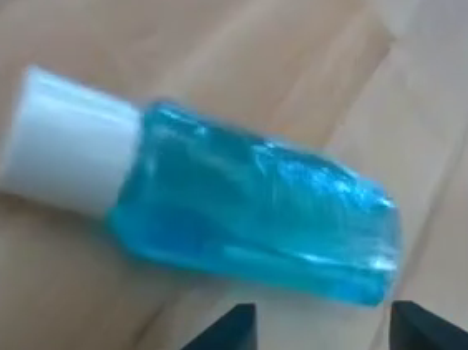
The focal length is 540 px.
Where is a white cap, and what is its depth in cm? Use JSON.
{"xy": [68, 145], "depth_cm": 9.0}
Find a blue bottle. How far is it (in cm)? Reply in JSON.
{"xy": [219, 203], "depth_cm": 10.2}
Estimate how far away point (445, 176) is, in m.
0.19
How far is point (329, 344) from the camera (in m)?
0.14
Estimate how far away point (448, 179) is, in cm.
19.2
